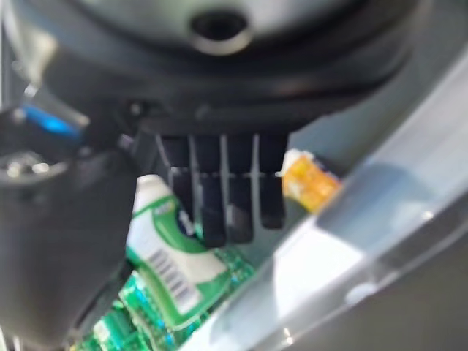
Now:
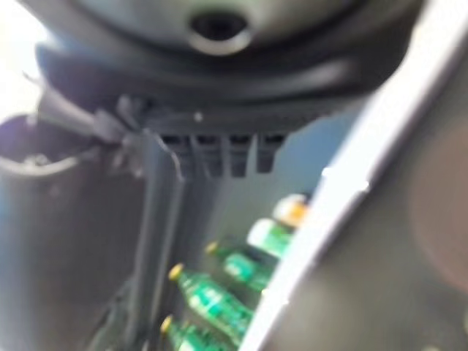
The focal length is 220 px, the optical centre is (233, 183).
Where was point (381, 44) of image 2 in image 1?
on the gripper
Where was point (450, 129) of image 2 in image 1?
out of view
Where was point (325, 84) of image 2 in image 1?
on the gripper
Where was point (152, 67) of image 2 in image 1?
on the gripper
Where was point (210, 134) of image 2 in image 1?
on the gripper
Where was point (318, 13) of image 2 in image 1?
on the gripper
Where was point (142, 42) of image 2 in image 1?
on the gripper
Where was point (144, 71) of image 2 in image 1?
on the gripper
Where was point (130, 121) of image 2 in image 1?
on the gripper
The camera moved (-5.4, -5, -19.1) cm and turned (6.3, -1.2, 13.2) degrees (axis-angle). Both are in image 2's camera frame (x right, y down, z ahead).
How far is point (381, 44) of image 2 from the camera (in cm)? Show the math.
In image 1: it moves with the camera, so can't triangulate
Depth ≈ 4.8 cm
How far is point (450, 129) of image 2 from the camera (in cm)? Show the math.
In image 1: out of view, so can't triangulate
Depth ≈ 35.6 cm
